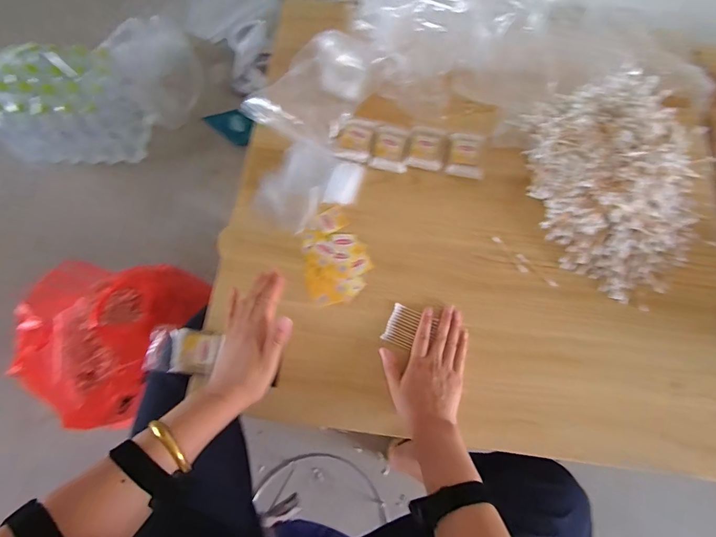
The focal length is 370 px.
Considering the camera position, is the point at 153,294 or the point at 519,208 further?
the point at 153,294

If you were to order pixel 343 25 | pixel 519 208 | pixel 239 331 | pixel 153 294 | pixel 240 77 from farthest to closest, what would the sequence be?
pixel 240 77
pixel 153 294
pixel 343 25
pixel 519 208
pixel 239 331

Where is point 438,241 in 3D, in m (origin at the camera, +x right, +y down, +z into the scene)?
(0.129, -0.043, 0.590)

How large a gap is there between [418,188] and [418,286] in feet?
0.536

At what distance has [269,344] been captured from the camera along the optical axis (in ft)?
1.399

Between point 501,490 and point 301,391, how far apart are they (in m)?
0.305

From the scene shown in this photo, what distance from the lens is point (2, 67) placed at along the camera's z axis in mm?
1058

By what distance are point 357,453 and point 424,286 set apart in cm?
62.9

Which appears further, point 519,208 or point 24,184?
point 24,184

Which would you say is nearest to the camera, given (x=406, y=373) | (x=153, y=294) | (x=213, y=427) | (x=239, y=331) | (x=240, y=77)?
(x=213, y=427)

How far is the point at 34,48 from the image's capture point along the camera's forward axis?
1.099 metres

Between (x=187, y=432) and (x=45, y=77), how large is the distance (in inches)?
50.28

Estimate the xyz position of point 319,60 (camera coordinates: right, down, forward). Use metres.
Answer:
(-0.066, -0.362, 0.644)

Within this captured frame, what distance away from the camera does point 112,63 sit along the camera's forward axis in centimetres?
106.4

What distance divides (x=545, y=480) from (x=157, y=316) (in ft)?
2.817

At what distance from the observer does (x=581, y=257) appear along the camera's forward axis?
57.0 cm

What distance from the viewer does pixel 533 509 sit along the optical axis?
1.605 feet

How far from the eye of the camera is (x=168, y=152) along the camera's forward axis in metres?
1.261

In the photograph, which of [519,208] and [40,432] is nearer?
[519,208]

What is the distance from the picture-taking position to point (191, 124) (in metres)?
1.270

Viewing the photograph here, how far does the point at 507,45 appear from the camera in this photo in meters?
0.679

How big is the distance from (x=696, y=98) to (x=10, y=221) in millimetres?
2078

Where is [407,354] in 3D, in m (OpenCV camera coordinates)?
(0.070, 0.123, 0.531)
